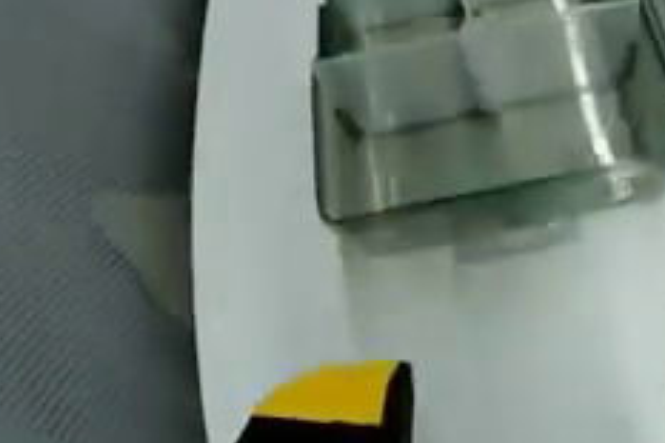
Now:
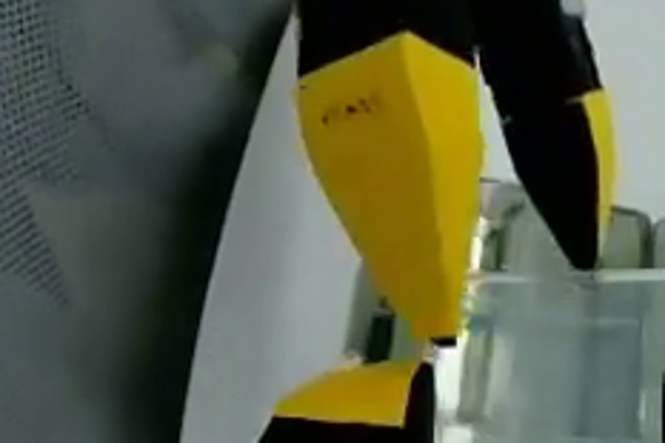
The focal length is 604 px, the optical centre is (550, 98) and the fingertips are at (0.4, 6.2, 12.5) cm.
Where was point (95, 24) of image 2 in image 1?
out of view
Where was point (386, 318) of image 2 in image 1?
[328, 8]
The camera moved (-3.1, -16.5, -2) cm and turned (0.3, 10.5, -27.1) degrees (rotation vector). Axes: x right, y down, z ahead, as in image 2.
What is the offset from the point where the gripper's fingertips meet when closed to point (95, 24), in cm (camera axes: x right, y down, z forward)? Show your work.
Same point in image 1: out of view, so can't triangulate
Depth ~ 20.2 cm
Right of the camera ~ -19.3 cm
Down from the camera ~ -3.1 cm
From the fingertips = (right, down, depth) - fingertips = (-19.3, -3.1, 20.2) - (0.4, 6.2, 12.5) = (-19.7, -9.3, 7.7) cm
If I closed now, would that point be between the fingertips? no
